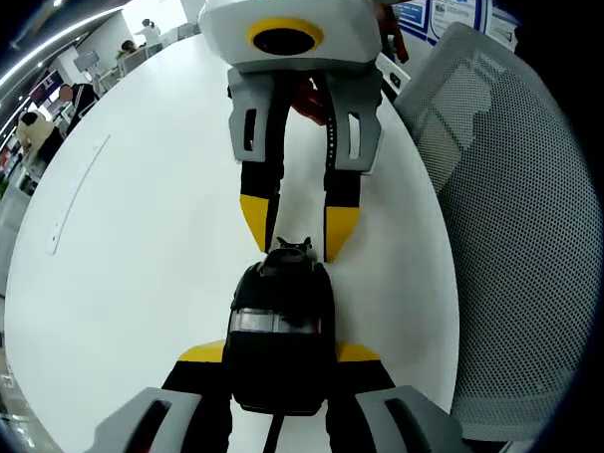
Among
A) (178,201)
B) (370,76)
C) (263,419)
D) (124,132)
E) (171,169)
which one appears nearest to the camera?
(370,76)

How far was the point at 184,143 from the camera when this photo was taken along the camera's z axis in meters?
0.252

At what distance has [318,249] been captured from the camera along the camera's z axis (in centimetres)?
17.2

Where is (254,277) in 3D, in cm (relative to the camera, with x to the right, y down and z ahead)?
(-2.1, 2.2, 8.9)

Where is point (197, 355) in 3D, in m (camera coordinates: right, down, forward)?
(-0.047, 0.058, 0.074)

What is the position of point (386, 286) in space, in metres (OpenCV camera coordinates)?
(0.068, 0.047, 0.155)

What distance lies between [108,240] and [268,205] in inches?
9.40

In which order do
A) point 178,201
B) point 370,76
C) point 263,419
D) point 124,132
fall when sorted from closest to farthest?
point 370,76
point 263,419
point 178,201
point 124,132

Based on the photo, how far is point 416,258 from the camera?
0.163 metres

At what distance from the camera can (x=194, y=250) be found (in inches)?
6.98

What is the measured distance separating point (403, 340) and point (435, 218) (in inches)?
4.64

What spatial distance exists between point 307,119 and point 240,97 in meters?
0.152

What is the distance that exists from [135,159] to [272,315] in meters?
0.354

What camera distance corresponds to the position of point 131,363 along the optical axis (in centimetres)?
12.6

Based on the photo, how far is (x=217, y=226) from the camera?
18.7 centimetres

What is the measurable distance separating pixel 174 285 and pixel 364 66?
218 mm

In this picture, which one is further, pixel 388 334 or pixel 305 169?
pixel 305 169

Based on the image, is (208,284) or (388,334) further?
(208,284)

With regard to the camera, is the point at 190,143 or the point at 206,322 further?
the point at 190,143

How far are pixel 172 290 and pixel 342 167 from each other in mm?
174

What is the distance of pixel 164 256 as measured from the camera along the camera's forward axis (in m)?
0.177

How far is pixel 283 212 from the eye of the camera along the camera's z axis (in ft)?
0.618

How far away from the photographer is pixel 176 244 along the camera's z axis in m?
0.181
